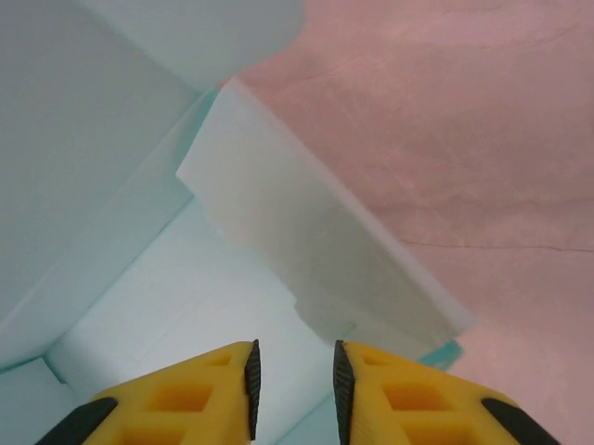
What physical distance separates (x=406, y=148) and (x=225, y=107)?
0.07 meters

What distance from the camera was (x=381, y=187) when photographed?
14.2cm

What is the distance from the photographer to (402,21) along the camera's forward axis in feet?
0.46

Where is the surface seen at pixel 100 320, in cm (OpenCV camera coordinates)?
(-8.8, 4.4, 16.6)

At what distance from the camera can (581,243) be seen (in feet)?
0.42

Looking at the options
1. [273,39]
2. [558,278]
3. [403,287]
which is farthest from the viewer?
[273,39]

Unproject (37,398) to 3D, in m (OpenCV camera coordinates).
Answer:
(-0.111, 0.076, 0.157)

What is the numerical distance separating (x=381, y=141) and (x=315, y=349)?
0.09m

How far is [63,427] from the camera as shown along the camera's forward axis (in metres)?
0.06

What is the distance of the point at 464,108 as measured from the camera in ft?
0.45

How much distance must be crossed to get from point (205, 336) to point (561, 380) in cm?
13.7

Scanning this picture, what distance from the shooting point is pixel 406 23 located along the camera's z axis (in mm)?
140

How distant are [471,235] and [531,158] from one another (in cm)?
3.5

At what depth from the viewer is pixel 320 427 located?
14.6 centimetres

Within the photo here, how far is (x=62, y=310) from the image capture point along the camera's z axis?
153 millimetres

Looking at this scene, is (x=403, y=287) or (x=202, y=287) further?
(x=202, y=287)
